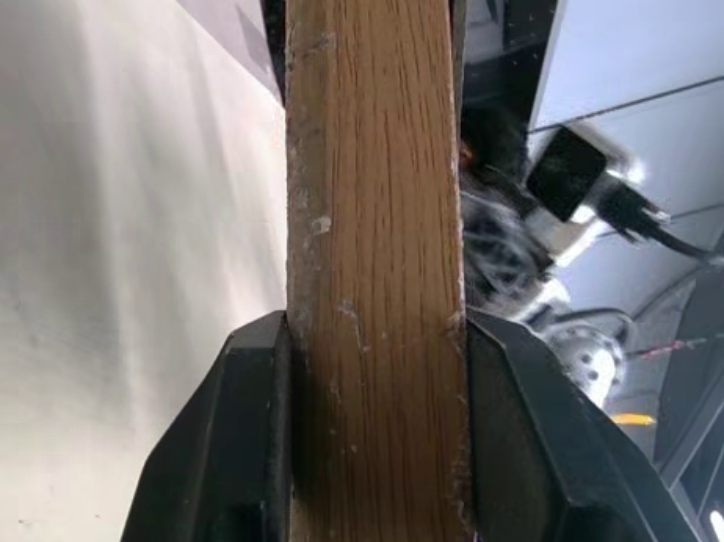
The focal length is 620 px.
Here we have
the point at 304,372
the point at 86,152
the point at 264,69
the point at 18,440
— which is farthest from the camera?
the point at 264,69

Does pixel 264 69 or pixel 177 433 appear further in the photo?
pixel 264 69

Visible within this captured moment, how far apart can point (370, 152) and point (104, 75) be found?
232 millimetres

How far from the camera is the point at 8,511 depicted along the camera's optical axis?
156mm

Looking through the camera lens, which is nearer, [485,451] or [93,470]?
[485,451]

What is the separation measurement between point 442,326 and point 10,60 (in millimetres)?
201

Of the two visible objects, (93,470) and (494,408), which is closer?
(494,408)

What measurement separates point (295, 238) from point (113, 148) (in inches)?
8.23

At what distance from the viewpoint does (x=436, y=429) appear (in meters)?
0.084

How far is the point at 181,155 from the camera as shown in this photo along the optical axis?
349 mm

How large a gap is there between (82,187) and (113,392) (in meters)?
0.081

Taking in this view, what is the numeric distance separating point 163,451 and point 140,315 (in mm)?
203

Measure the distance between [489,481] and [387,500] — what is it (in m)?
0.014

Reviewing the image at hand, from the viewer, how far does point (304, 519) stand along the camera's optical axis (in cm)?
8.3

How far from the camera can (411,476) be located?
0.083m

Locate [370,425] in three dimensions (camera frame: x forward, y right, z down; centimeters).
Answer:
(8.3, 0.1, 2.1)

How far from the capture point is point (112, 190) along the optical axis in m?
0.260

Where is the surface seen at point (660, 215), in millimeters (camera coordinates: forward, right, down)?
(309, 144, -27)

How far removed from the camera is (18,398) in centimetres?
17.1

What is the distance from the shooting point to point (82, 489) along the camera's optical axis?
18.8cm

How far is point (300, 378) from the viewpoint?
0.087 m

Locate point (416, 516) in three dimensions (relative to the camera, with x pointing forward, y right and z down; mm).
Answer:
(82, 7, 33)

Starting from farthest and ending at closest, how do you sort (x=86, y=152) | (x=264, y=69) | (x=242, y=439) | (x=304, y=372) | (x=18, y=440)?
(x=264, y=69)
(x=86, y=152)
(x=18, y=440)
(x=304, y=372)
(x=242, y=439)
